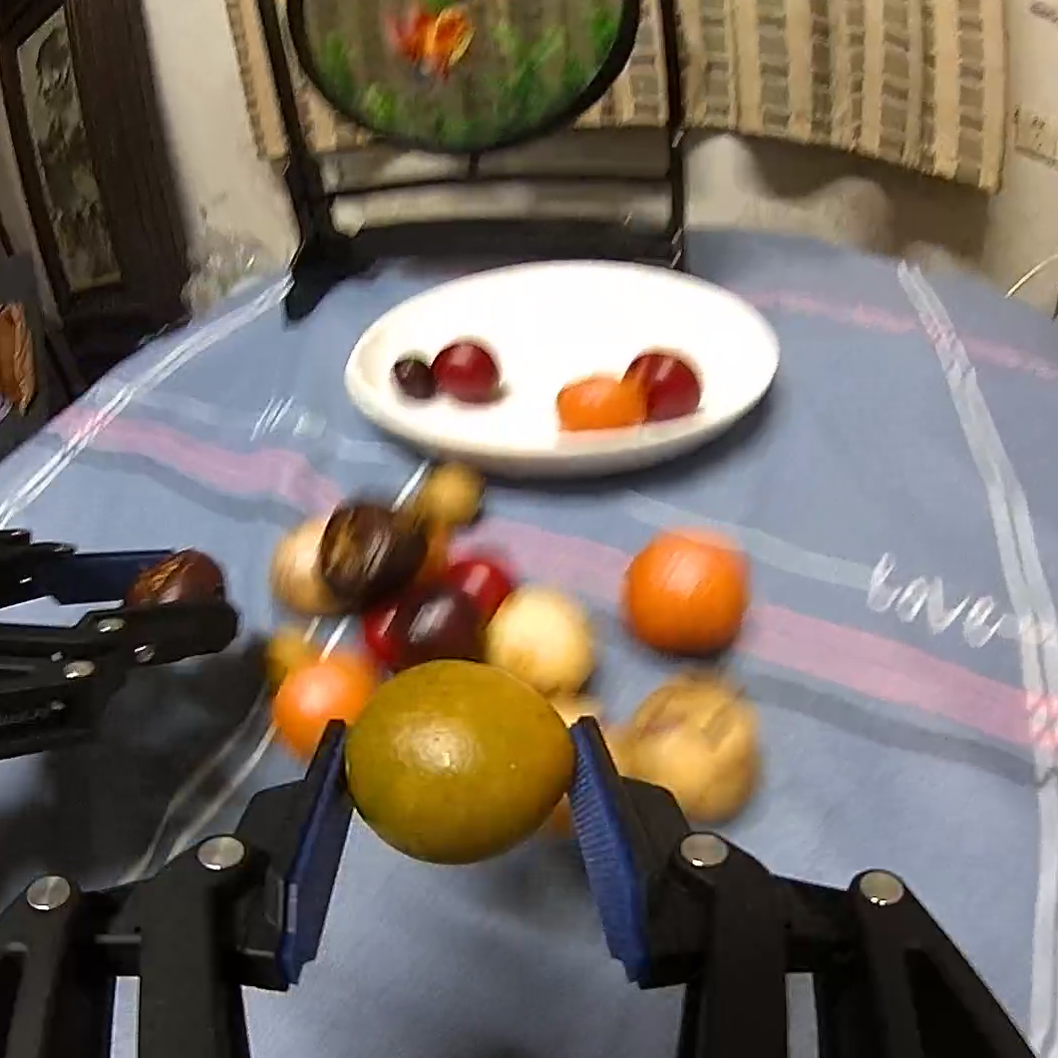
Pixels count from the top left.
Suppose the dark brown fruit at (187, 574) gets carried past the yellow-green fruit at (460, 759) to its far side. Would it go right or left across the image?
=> right
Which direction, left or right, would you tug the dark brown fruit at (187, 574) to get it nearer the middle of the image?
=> right
